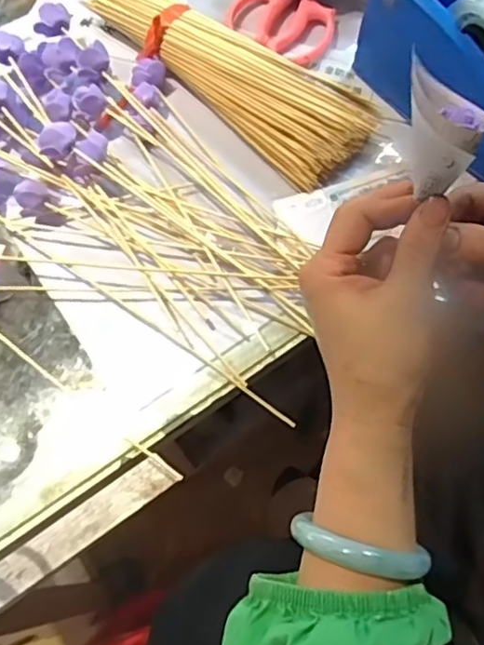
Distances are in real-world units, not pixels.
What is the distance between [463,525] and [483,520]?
1.7cm

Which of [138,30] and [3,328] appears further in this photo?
[138,30]

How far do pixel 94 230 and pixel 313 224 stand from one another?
0.546ft

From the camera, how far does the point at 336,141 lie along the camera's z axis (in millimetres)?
480

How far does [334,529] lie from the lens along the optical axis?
29.5cm

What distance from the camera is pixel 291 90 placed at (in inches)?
19.26

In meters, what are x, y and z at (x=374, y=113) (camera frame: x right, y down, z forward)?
(0.112, -0.177, 0.513)

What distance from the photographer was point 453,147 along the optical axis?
0.27 metres

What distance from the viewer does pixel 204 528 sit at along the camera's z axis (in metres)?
1.18

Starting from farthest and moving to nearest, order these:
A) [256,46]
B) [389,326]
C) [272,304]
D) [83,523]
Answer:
[83,523], [256,46], [272,304], [389,326]

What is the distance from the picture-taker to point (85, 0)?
543 mm

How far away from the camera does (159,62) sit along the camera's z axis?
1.719ft

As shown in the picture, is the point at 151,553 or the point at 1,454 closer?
the point at 1,454

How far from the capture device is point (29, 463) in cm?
59.8

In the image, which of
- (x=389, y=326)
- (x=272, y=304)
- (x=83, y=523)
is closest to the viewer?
(x=389, y=326)

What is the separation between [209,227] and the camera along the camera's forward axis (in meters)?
0.48

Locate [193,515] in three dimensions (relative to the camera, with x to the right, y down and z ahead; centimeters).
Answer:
(-8.6, 35.2, 116.4)

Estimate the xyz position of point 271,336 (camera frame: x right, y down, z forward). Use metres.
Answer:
(0.023, 0.010, 0.461)

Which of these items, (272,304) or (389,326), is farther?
(272,304)

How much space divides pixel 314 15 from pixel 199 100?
0.432 feet

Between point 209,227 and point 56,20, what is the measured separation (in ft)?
0.72

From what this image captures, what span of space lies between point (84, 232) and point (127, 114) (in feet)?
0.35

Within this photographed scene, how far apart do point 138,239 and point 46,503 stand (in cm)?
19.5
